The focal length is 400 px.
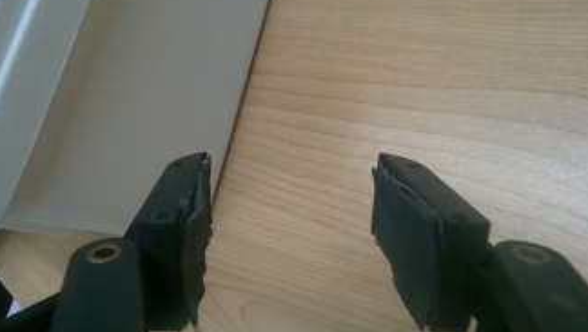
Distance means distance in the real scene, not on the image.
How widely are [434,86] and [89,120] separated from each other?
0.510 ft

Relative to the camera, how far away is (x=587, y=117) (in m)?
0.158

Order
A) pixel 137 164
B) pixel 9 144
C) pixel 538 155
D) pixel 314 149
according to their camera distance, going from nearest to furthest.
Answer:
pixel 9 144 → pixel 538 155 → pixel 137 164 → pixel 314 149

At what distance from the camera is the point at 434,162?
0.181m

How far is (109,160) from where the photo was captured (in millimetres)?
169

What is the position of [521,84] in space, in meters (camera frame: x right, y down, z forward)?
(0.094, -0.034, 0.172)

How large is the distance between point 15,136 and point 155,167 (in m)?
0.069

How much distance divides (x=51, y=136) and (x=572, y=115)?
0.660ft

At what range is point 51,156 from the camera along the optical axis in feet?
0.479

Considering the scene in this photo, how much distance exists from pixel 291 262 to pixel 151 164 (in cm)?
8.6

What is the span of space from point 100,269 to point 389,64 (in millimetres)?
178

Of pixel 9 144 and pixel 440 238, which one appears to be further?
pixel 9 144

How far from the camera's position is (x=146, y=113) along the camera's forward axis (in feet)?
0.600

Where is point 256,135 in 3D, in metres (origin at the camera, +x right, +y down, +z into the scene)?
(-0.023, -0.019, 0.236)

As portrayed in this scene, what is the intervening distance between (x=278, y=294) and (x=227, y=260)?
0.038 m

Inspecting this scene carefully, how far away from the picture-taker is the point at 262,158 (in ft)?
0.751

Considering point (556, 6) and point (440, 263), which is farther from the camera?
point (556, 6)

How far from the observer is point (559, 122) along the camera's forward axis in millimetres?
162

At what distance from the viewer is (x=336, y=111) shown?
21.3cm

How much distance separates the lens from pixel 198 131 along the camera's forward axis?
21.6 centimetres

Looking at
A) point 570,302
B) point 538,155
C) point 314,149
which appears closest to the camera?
point 570,302

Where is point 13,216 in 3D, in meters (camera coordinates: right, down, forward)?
(-0.105, 0.019, 0.138)

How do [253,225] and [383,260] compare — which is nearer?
[383,260]
